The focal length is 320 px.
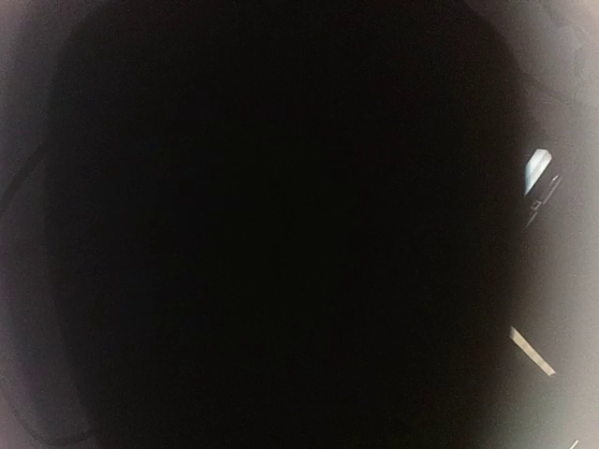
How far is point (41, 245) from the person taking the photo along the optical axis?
0.132 m

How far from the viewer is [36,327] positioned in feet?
0.420

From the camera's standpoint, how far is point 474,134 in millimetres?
152

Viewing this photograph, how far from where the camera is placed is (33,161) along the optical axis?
13.4 cm

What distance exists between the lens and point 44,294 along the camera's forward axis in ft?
0.428
